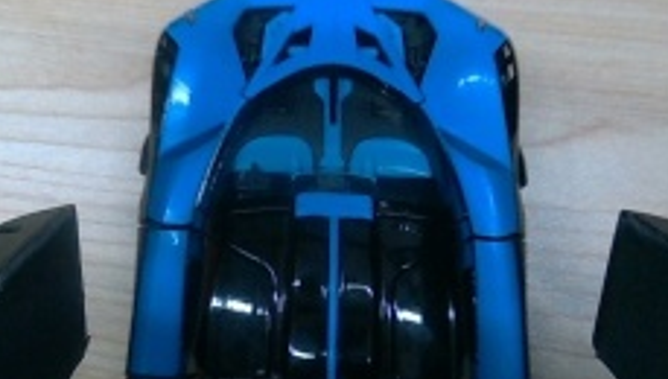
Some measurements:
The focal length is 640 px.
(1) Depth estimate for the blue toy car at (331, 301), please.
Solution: about 82 mm
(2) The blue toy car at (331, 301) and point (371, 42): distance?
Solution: about 40 mm
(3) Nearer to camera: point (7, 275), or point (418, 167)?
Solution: point (7, 275)
